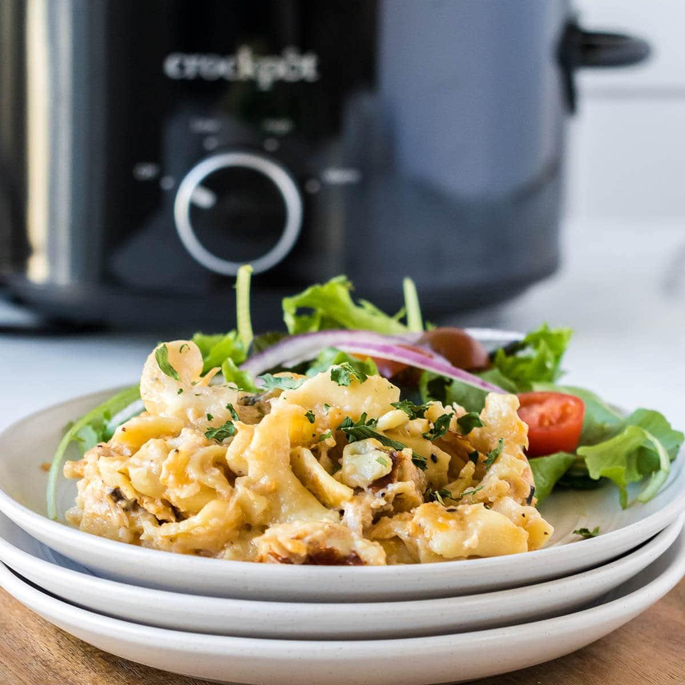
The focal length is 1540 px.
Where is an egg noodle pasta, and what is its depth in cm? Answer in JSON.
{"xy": [307, 470], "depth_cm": 41.1}
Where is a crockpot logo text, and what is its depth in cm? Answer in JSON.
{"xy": [244, 67], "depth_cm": 61.9}
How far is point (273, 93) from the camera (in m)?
0.62
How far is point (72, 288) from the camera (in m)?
0.64
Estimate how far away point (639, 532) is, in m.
0.40
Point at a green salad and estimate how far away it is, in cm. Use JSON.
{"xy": [426, 376], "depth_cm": 54.5}
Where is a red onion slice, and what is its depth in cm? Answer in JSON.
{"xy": [359, 346], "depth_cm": 54.4}
